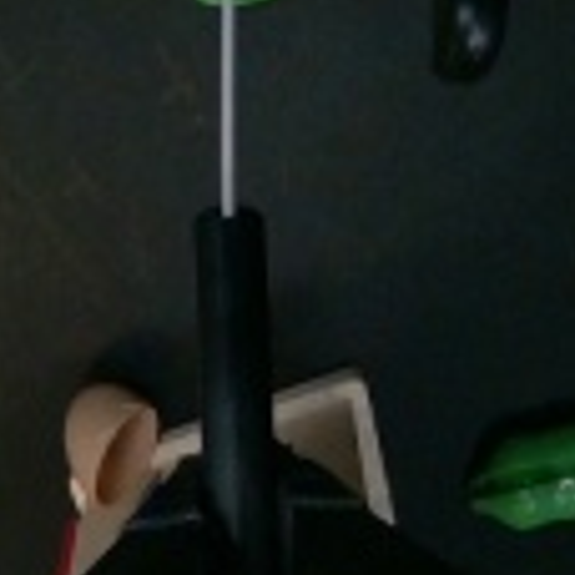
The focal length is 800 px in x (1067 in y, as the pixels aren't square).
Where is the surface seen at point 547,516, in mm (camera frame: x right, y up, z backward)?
(119, -80, -374)

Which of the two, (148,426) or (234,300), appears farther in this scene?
(148,426)

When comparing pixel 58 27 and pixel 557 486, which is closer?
pixel 58 27

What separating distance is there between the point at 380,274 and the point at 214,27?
108 mm

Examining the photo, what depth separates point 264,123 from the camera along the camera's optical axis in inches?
12.87

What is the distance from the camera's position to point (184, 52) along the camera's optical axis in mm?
315

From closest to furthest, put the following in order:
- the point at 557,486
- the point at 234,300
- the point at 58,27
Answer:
the point at 234,300
the point at 58,27
the point at 557,486

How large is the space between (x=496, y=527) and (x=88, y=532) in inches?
8.13

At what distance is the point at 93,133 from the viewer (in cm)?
32.3

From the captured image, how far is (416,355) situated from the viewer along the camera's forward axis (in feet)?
1.217

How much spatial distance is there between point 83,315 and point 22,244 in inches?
1.41

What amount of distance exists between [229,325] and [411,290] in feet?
0.796

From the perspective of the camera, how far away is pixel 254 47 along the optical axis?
316 mm

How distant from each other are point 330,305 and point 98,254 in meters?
0.104

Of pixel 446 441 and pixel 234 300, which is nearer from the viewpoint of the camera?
pixel 234 300

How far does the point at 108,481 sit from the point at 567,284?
21.3cm

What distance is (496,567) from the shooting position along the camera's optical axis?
42.1 centimetres

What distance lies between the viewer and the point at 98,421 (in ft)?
1.110

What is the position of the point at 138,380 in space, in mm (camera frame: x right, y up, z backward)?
(-70, -33, -367)

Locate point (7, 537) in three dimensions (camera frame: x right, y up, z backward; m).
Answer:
(-0.147, -0.098, -0.397)

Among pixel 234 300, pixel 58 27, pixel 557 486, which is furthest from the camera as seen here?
pixel 557 486

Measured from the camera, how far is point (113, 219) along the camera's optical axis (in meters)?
0.337

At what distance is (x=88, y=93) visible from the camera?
31.7 centimetres
